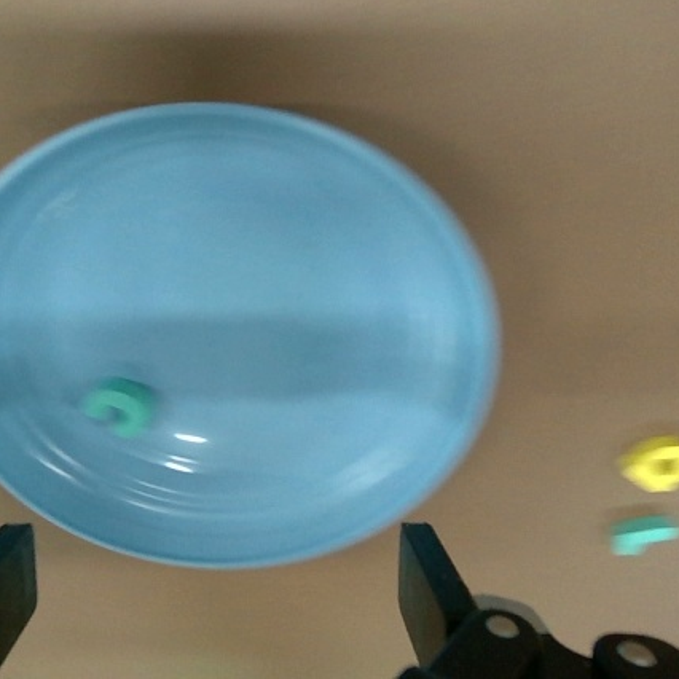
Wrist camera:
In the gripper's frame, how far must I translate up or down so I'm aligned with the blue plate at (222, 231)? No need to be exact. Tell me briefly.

Go 8 cm up.

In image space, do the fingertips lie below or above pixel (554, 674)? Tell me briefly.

In the 2D image, the fingertips are above pixel (554, 674).

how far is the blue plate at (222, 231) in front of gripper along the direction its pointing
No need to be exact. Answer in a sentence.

The remaining forward travel before the fingers are even with the blue plate at (222, 231) is 6 cm.

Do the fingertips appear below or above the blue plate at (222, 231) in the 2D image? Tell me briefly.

The fingertips appear below the blue plate at (222, 231) in the 2D image.

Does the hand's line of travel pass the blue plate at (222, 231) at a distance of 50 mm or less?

No

